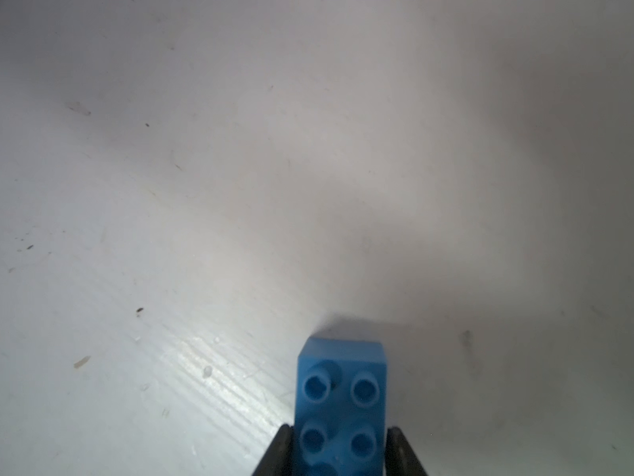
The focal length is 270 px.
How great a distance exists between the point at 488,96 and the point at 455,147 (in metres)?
0.026

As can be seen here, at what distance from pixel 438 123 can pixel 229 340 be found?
12.8cm

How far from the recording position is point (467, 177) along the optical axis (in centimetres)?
11.2

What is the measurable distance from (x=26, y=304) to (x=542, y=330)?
229 millimetres

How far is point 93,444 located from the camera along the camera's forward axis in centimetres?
12.9

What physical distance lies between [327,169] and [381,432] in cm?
9.2

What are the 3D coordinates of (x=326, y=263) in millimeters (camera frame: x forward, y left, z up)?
(118, -5, -10)

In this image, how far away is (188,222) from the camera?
12.4 centimetres

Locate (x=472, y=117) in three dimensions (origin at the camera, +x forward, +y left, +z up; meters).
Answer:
(0.112, -0.069, 0.049)

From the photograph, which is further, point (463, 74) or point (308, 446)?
point (463, 74)

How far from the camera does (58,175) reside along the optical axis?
0.424ft

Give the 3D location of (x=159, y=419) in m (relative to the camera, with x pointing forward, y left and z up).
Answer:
(0.126, 0.069, -0.075)

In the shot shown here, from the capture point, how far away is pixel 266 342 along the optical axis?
0.396ft

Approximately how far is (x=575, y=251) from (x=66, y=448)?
9.46 inches

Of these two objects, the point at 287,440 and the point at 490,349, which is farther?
the point at 490,349

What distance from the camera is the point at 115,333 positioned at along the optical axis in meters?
0.127

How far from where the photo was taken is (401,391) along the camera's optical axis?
116 mm

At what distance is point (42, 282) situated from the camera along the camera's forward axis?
0.428 feet

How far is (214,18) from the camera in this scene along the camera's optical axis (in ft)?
0.402

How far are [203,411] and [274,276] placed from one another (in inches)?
2.53

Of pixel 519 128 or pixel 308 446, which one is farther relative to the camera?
pixel 519 128
